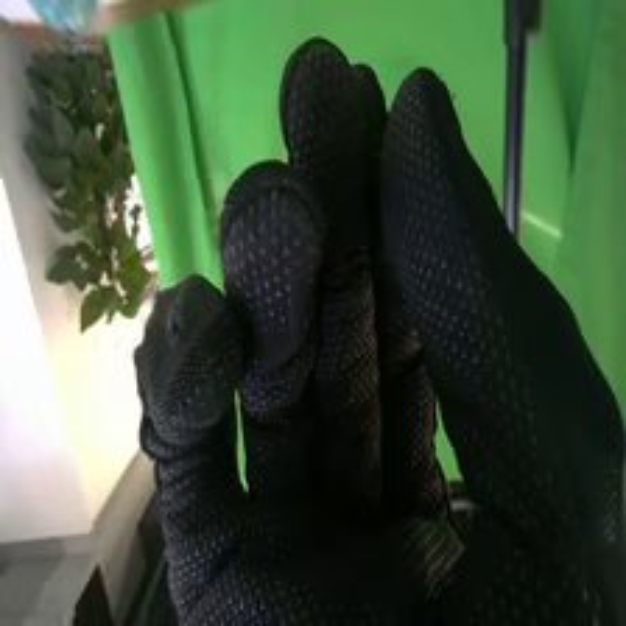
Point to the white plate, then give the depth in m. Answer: I don't see the white plate anywhere in the frame.
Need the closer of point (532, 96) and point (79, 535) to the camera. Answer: Point (532, 96) is closest.
